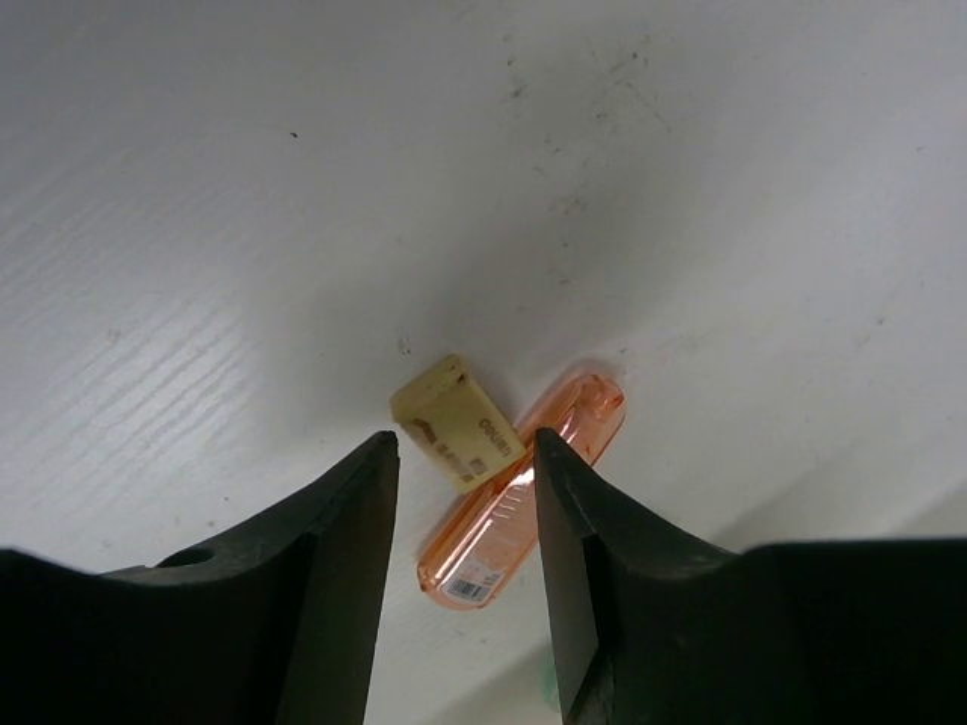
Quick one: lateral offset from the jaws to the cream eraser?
0.2 inches to the left

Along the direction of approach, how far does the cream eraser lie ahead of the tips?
0.3 inches

